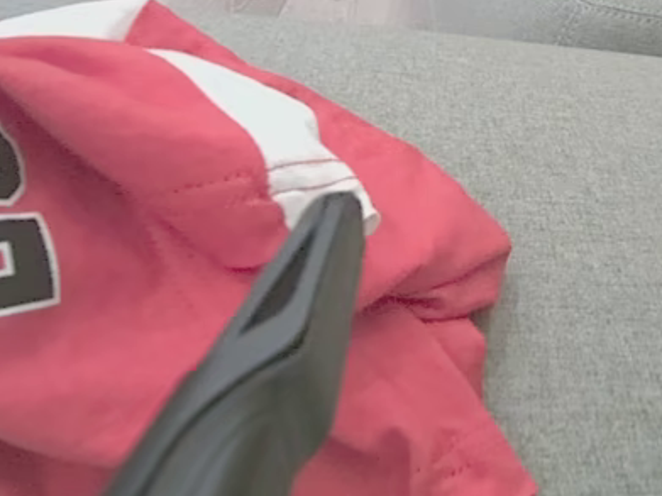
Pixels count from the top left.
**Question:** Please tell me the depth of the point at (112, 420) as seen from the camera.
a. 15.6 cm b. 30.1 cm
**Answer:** a

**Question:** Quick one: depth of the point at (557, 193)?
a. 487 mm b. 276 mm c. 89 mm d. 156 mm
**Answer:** b

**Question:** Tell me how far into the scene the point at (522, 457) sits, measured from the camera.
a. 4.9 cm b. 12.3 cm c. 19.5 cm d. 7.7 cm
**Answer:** c

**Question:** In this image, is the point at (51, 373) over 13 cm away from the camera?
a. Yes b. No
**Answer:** a

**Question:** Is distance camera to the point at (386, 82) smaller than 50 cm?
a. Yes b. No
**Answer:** a

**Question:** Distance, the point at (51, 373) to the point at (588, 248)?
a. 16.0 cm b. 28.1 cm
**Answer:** a

